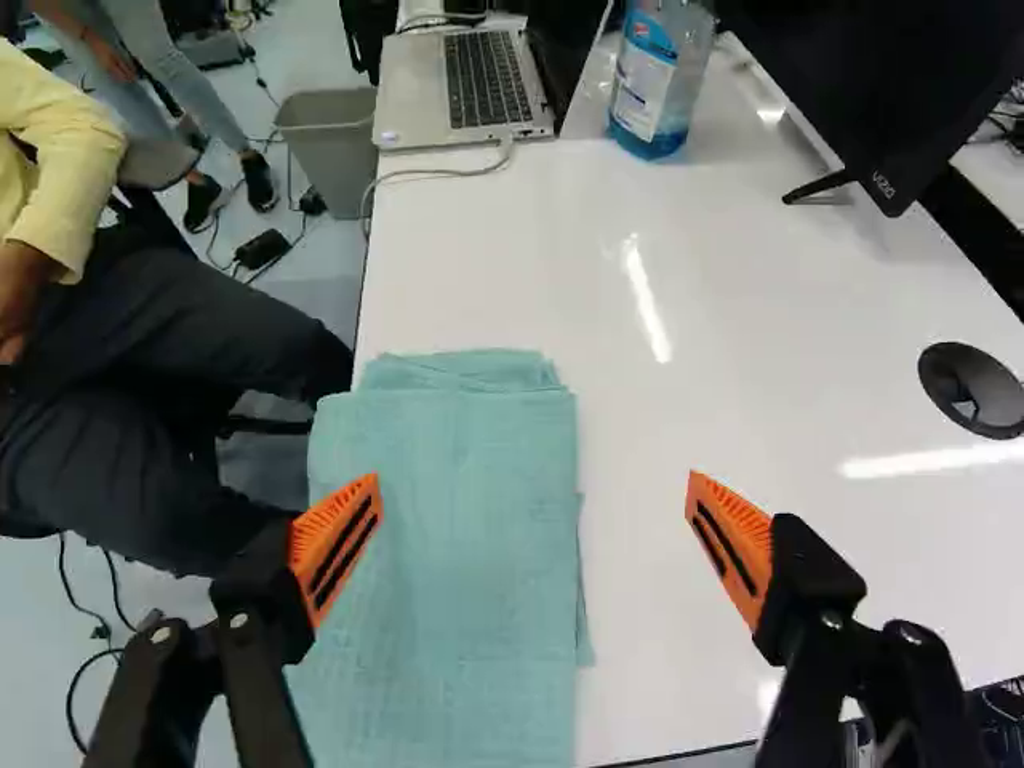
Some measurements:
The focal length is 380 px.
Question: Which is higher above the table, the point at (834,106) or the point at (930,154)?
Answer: point at (930,154)

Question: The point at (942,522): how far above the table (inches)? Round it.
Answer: 0

